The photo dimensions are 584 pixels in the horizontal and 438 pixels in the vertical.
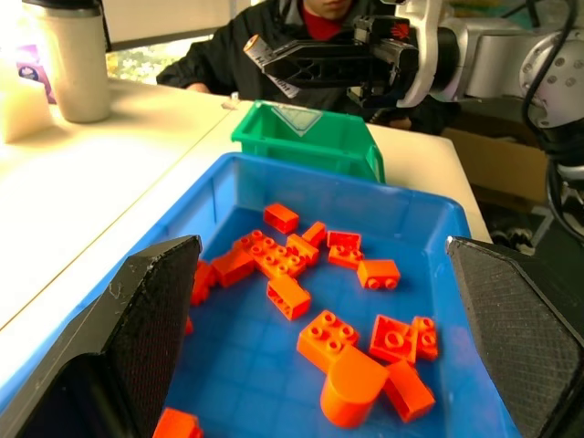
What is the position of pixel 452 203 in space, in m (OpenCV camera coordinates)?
(0.148, -0.015, 0.328)

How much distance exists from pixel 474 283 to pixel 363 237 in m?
0.277

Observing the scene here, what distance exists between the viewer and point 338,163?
0.361 metres

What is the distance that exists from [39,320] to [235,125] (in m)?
0.419

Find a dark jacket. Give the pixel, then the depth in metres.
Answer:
(273,28), 0.890 metres

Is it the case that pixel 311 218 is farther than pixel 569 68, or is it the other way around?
pixel 311 218

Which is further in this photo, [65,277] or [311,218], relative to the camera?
[311,218]

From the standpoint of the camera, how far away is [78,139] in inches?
19.03

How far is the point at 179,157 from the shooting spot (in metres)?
0.472

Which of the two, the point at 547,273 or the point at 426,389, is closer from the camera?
the point at 547,273

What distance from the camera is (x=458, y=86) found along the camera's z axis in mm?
275

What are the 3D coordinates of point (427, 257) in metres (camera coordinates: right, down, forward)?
(0.132, 0.036, 0.346)

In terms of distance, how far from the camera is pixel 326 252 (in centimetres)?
33.4

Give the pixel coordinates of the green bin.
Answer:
(310,137)

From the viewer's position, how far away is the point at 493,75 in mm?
268

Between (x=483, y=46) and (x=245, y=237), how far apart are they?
0.237 metres

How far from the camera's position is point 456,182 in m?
0.516

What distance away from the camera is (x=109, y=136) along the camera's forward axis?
50.4 centimetres

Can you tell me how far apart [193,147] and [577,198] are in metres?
0.445
